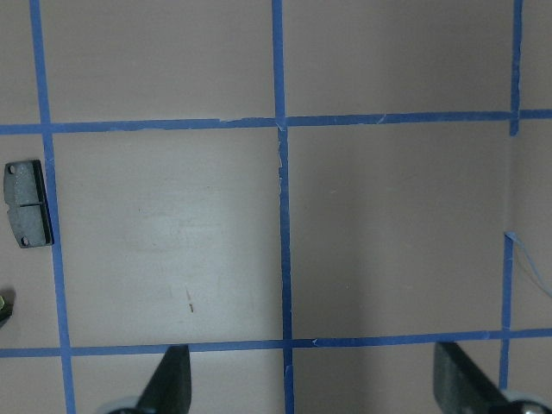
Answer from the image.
(1) Depth to the point at 140,172, please. (Unit: centimetres)
Solution: 41.5
(2) please estimate depth for the point at 505,370
(Unit: centimetres)
Solution: 44.7
(3) Checking: how far is the point at 500,54 from my camera right now, in centimetres?
Solution: 40.8
(4) Distance of the point at 339,295 from the lens, in centimetres?
Solution: 43.4
(5) Find the depth of the point at 5,383. (Unit: centimetres)
Solution: 43.7
